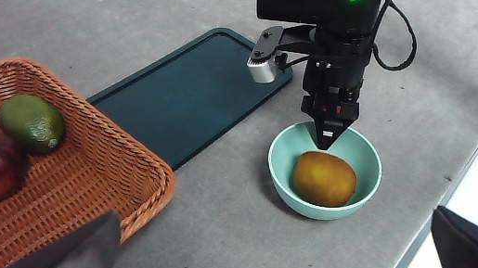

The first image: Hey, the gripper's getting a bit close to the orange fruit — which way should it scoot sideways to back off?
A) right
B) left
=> B
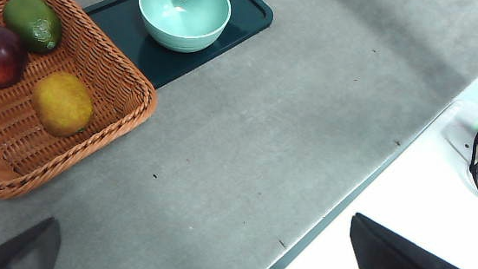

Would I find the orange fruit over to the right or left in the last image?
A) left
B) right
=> A
